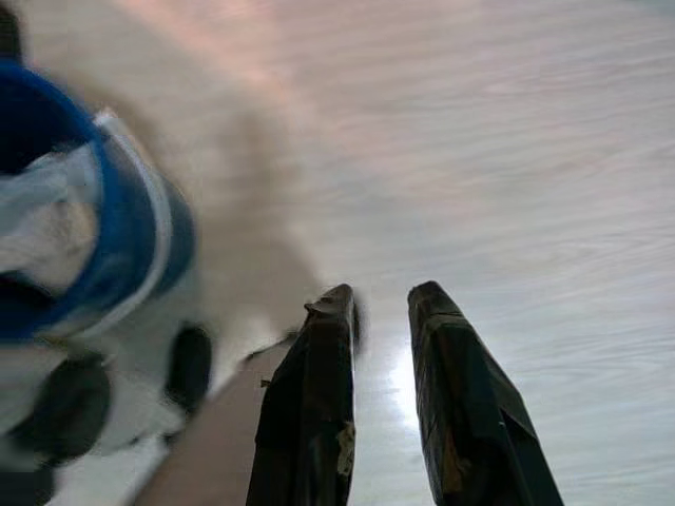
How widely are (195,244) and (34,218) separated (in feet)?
0.69

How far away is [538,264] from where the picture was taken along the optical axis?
63.0 centimetres

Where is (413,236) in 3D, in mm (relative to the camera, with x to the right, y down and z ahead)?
(112, -18, 639)

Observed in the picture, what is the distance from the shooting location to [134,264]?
0.49 meters

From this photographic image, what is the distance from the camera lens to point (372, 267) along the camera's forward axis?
640mm

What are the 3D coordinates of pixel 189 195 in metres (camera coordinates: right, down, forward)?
(-0.229, -0.082, 0.658)

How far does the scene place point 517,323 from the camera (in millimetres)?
624

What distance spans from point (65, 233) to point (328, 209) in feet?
1.12

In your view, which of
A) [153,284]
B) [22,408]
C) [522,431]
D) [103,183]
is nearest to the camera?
[522,431]

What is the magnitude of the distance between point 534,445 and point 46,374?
13.88 inches

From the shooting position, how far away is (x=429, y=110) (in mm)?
657

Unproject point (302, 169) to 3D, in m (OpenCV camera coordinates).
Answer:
(-0.056, -0.122, 0.657)

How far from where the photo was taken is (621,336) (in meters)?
0.62

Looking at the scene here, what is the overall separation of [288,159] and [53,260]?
33.9 cm

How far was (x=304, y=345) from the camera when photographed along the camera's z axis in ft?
0.25

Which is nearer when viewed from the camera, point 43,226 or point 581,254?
point 43,226

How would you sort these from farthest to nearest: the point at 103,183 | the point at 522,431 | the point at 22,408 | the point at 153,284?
the point at 153,284, the point at 103,183, the point at 22,408, the point at 522,431

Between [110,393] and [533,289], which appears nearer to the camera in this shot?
[110,393]

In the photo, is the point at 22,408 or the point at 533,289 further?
the point at 533,289

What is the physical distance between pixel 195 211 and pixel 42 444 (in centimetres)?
41.4

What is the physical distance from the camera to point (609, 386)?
2.020 feet

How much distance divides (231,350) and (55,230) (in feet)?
0.95

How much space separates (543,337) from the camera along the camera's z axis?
62.2 centimetres
